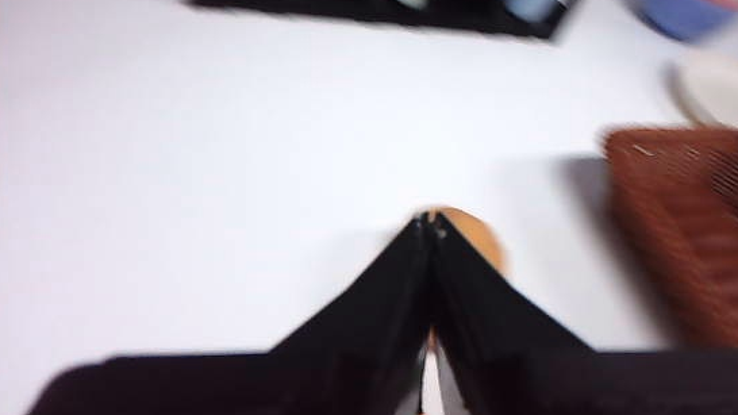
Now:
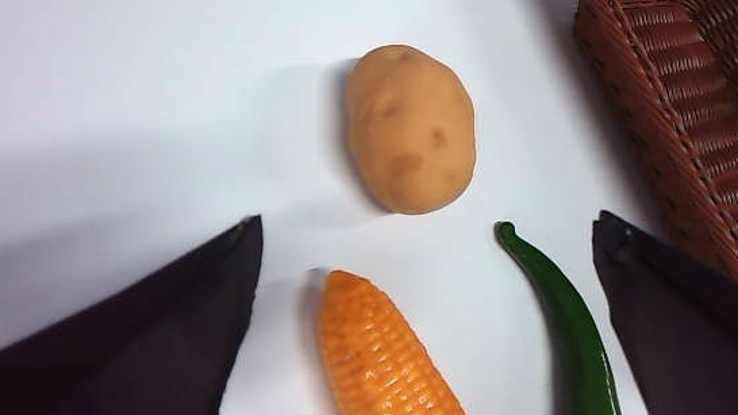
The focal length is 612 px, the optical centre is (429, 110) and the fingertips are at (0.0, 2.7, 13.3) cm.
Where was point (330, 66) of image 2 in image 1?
[380, 229]
